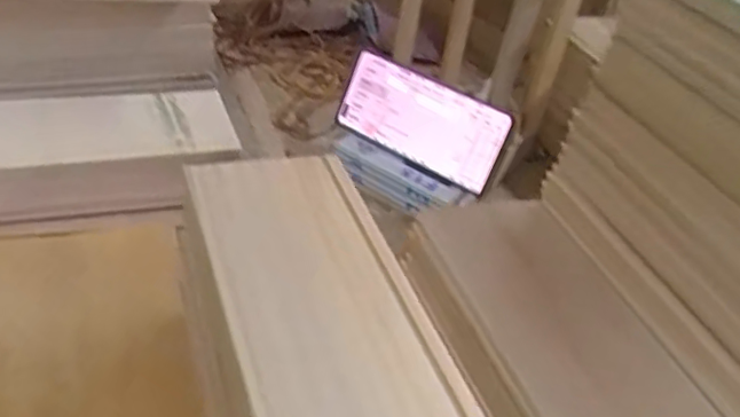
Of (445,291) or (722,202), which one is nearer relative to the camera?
(722,202)

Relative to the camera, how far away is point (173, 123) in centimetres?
58.4

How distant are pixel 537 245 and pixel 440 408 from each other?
0.589ft

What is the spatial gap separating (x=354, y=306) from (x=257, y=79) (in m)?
0.50

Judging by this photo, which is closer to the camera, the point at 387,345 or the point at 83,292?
the point at 387,345

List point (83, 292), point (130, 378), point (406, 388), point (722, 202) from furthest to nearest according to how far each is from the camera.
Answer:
point (83, 292), point (130, 378), point (722, 202), point (406, 388)

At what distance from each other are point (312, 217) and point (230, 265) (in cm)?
6.2

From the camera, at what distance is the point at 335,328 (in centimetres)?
32.0

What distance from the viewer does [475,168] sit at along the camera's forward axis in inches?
23.60

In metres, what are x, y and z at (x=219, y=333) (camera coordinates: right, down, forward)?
(-0.073, 0.061, 0.334)

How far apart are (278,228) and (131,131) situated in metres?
0.27

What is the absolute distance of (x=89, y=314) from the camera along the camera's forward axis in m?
0.47

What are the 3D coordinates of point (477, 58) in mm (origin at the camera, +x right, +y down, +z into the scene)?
(148, -207, 952)

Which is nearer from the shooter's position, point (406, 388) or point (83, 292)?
point (406, 388)

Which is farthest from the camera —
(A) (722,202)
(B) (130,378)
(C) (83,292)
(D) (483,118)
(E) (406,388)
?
(D) (483,118)

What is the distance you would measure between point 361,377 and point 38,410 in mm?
222

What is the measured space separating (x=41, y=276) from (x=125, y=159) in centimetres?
11.4

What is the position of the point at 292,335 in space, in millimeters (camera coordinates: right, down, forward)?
(-35, 58, 313)

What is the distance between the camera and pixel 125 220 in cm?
53.5

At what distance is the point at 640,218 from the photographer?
0.41 m

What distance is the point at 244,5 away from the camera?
35.50 inches

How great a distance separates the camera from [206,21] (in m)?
0.64

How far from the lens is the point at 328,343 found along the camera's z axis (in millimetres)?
312
